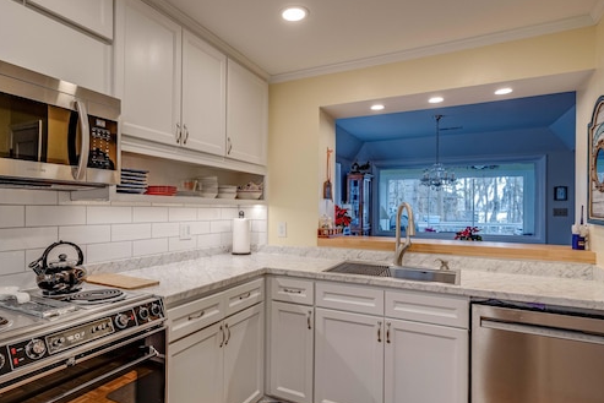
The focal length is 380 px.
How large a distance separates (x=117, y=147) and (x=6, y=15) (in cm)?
62

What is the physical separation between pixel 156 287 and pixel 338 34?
1867mm

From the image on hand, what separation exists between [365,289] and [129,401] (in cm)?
135

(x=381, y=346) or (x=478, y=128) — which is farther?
(x=478, y=128)

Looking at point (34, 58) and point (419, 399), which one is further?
point (419, 399)

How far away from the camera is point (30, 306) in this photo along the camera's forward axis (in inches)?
53.5

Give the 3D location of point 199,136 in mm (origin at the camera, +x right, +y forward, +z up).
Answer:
(-650, 2362, 407)

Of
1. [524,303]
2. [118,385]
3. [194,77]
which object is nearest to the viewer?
[118,385]

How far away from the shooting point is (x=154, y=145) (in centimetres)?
203

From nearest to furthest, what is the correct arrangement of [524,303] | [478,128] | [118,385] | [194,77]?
[118,385], [524,303], [194,77], [478,128]

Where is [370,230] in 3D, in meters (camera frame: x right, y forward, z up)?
(1.23, 7.16, -0.54)

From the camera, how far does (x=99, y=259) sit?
204cm

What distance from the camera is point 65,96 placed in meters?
1.46

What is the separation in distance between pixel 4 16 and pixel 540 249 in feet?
9.80

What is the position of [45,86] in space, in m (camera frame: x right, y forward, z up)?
(-0.98, 1.39, 0.44)

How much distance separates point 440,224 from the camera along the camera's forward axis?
23.6 ft

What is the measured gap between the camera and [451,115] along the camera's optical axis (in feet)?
16.6

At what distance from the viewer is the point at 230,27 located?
7.74ft

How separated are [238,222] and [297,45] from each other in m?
1.37

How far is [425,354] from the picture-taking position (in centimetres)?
212

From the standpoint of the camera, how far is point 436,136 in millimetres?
6283

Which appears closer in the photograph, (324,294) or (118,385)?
(118,385)

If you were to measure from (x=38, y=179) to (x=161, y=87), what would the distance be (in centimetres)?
90
